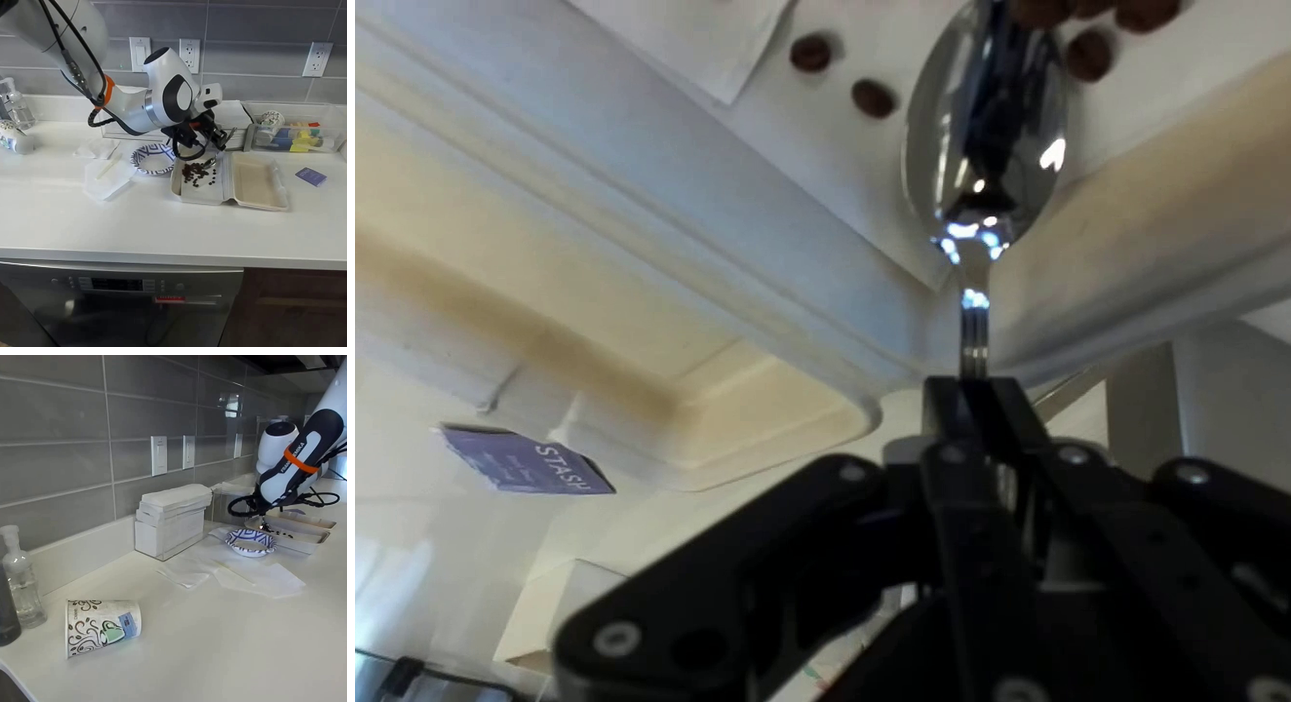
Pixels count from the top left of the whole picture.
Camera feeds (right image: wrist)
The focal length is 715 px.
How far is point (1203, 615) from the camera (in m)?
0.080
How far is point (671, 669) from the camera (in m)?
0.084
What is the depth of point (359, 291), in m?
0.276
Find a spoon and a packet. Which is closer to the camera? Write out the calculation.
Spoon: pixel (984, 146), depth ~ 15.4 cm
Packet: pixel (526, 461), depth ~ 38.8 cm
Compare the depths: 15.4 < 38.8
Closer: spoon
